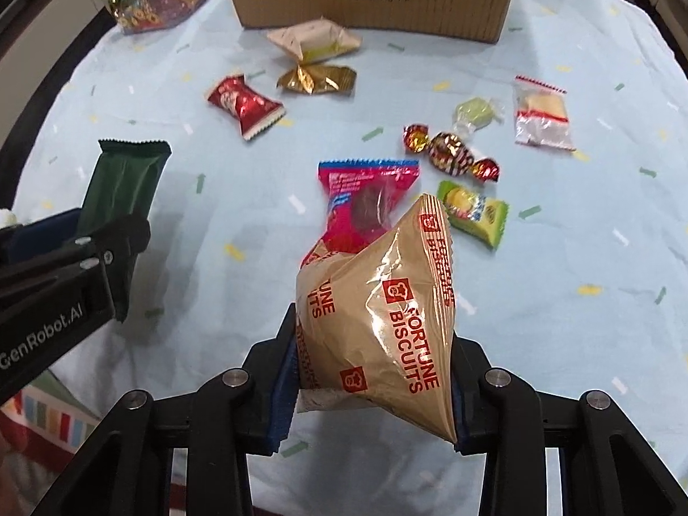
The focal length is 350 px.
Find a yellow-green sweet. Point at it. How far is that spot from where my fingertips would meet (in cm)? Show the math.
Where the fingertips would meet: at (368, 313), depth ≈ 12.9 cm
Yellow-green sweet: at (474, 214), depth ≈ 17.9 cm
Ahead = object depth - fingertip depth = 17.9 - 12.9 = 5.0 cm
Right of the fingertips ≈ 5.7 cm
Down from the fingertips ≈ -3.8 cm
Straight-line distance = sqrt(ahead^2 + right^2 + down^2) = sqrt(5.0^2 + 5.7^2 + (-3.8)^2) = 8.5 cm
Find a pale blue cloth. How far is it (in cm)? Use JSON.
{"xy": [616, 281], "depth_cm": 17.1}
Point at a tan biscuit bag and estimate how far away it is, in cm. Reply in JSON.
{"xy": [386, 315], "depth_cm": 7.8}
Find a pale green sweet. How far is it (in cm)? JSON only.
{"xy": [475, 112], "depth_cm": 21.7}
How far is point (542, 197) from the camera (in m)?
0.197
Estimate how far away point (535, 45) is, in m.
0.259
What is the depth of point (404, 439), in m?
0.146
